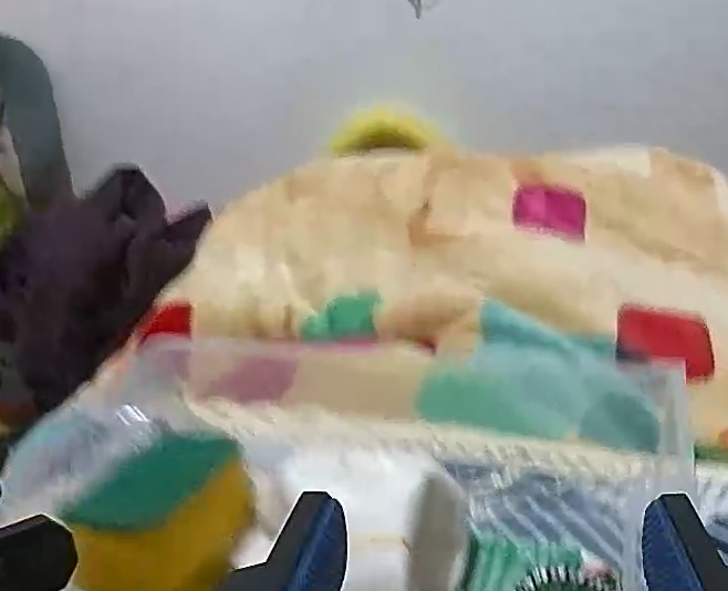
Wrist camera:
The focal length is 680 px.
1. is the camera less than 0.4 ft away from the surface at (598, 528)
Yes or no?
No.
2. Estimate how far from the lens the surface at (124, 4) is.
About 5.2 ft.
3. How far is the surface at (668, 206) located from the surface at (153, 116)?
About 4.5 ft.
4. Distance from camera to the surface at (153, 116): does it exceed 3.9 ft? Yes or no?
Yes.
